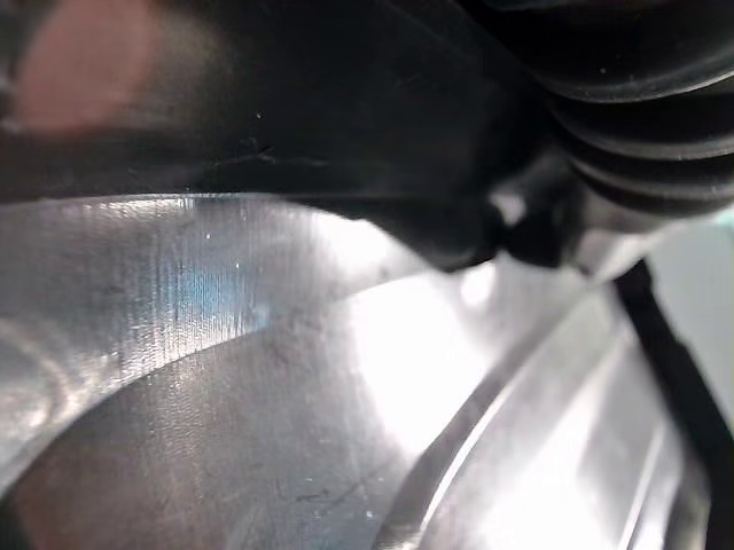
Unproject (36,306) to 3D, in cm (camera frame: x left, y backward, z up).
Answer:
(5.3, -5.3, -0.3)

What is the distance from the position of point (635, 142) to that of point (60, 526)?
0.567ft

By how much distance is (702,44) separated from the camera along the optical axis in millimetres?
46

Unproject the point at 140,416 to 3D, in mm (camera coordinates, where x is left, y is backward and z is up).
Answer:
(42, -61, -24)

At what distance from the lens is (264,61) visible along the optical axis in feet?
0.180

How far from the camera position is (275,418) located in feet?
0.268

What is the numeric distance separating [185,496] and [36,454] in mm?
32

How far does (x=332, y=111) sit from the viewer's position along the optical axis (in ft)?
0.284

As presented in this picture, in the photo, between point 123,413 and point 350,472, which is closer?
point 123,413

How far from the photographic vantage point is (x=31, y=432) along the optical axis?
51 mm

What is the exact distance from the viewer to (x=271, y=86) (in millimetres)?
61

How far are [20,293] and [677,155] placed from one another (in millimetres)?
112

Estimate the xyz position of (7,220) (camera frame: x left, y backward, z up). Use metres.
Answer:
(0.052, -0.048, 0.009)

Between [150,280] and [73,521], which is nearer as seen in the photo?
[150,280]

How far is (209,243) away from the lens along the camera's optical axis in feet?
0.224

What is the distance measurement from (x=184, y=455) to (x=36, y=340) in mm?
31

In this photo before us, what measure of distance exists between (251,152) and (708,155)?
89 mm

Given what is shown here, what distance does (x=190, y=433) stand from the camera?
2.57 inches

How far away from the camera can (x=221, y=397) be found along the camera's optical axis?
7.2 centimetres

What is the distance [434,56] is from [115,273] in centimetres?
6.7
